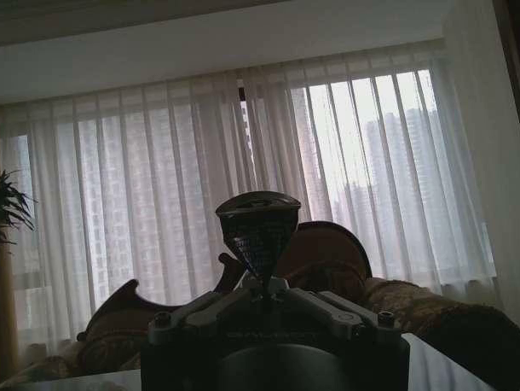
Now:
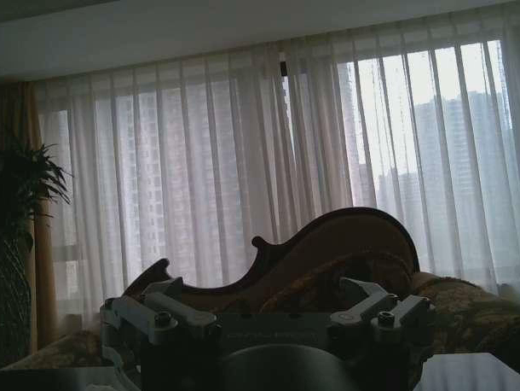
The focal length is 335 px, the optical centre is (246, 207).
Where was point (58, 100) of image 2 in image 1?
[17, 125]
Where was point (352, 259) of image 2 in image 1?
[311, 269]
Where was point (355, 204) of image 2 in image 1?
[313, 218]
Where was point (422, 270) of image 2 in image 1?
[374, 275]
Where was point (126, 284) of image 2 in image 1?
[94, 309]
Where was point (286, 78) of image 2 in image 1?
[244, 102]
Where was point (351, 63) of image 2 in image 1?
[303, 89]
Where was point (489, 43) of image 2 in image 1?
[420, 72]
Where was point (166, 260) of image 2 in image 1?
[136, 281]
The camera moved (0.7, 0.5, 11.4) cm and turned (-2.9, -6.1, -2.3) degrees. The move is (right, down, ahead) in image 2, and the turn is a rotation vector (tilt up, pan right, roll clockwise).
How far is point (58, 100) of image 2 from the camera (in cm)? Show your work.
Match in image 1: (17, 125)
Lens distortion: small
With the camera's turn undone = (17, 125) rotated by (2.9, 6.1, 2.3) degrees = (67, 105)
Parallax in x = 67 - 58 = 9 px, too small to triangulate
Estimated depth ≈ 267.4 cm
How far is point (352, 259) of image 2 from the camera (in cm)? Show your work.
Match in image 1: (311, 269)
Lens distortion: small
With the camera's turn undone = (311, 269) rotated by (2.9, 6.1, 2.3) degrees = (346, 256)
Parallax in x = 346 - 352 = -6 px, too small to triangulate
Estimated depth ≈ 149.6 cm
